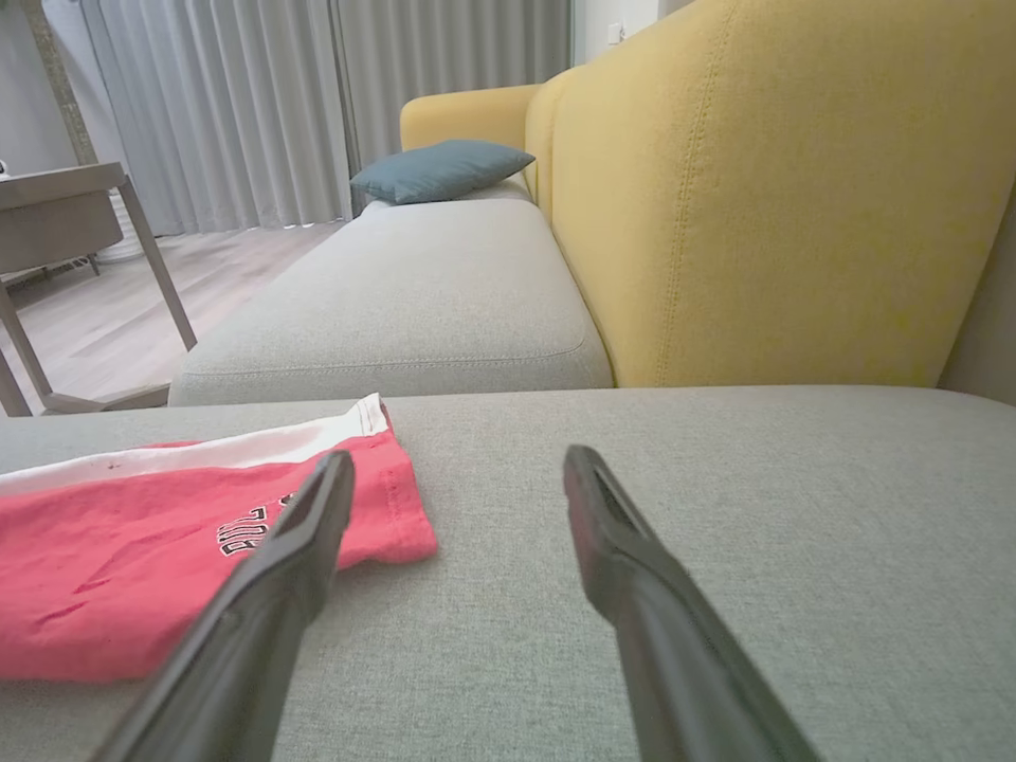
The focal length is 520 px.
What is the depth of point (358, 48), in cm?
319.3
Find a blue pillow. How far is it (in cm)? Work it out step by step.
Location: (434, 173)
Edges: (366, 191), (519, 151)
Size in pixels = √((519 - 366)² + (191 - 151)²) = 158 px
Real size ≈ 51.0 cm
Distance from the camera = focal length · real size / size in pixels = 520 · 51.0 / 158 = 167.8 cm
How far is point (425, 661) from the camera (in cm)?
21.3
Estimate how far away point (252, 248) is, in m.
3.126
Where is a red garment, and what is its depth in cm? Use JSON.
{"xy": [39, 575], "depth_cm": 23.9}
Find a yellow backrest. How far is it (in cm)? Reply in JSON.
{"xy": [782, 155], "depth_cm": 41.7}
